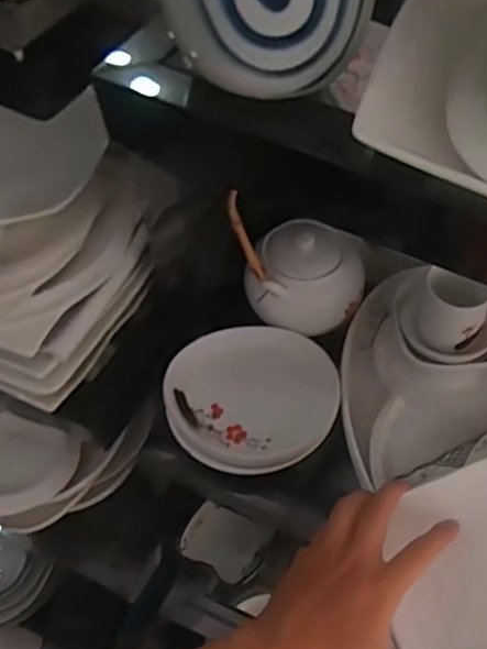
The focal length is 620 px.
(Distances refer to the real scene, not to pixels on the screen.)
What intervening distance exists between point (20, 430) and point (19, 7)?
2.040 ft

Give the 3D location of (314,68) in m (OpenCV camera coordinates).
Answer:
(0.044, -0.140, 0.382)

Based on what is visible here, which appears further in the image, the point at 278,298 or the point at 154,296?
the point at 154,296

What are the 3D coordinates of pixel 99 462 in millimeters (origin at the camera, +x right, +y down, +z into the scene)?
(-206, 208, 941)

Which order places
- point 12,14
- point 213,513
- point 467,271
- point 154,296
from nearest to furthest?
point 12,14
point 467,271
point 154,296
point 213,513

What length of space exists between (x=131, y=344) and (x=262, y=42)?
1.488ft

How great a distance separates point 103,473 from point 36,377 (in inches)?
14.05

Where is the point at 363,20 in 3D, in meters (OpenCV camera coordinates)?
(0.071, -0.168, 0.382)

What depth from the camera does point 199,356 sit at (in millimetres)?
678

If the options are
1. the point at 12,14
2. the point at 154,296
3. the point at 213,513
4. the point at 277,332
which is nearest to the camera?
the point at 12,14

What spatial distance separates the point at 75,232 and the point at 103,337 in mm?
110

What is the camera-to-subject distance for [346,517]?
42.7 centimetres

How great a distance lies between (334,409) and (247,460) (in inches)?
4.03

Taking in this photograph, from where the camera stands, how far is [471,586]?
0.41 metres

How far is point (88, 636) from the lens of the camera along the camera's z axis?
133.1cm

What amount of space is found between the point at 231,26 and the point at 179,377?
378mm

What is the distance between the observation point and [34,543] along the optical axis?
1346 mm

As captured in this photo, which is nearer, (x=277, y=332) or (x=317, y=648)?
(x=317, y=648)

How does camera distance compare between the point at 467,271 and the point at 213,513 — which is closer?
the point at 467,271

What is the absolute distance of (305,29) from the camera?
0.36m

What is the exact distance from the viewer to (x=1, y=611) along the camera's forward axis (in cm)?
136.9

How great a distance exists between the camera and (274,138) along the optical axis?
0.44 meters

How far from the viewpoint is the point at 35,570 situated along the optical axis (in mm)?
1362
